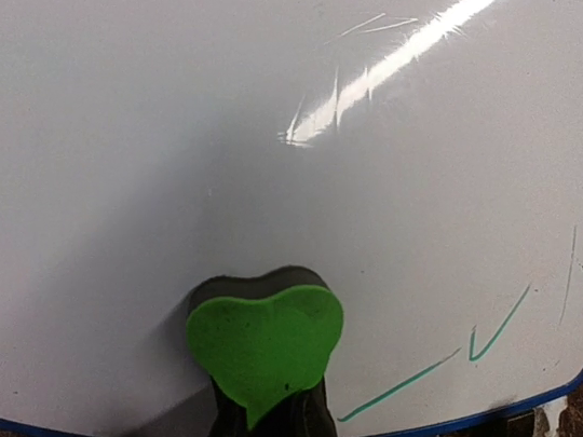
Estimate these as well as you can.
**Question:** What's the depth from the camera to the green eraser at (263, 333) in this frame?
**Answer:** Close to 0.085 meters.

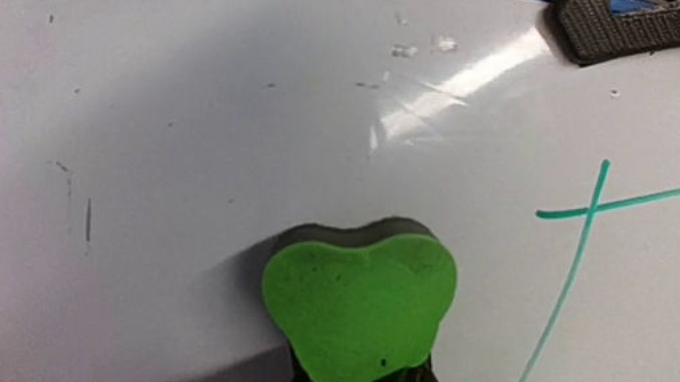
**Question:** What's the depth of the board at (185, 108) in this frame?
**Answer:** Close to 0.099 meters.

